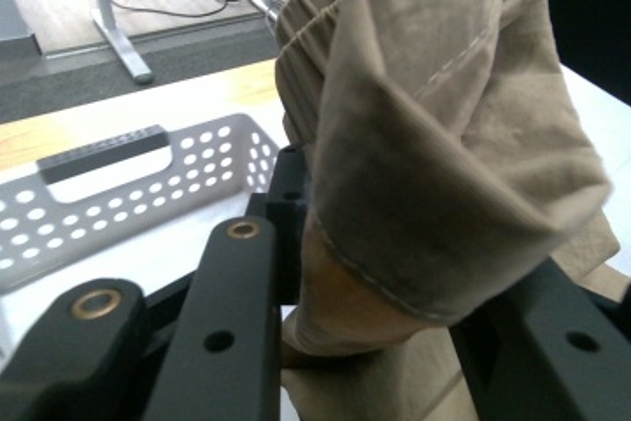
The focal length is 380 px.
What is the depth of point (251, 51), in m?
1.583
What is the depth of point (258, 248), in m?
0.075
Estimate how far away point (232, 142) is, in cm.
30.0
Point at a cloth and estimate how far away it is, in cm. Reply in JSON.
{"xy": [461, 186], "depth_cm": 4.9}
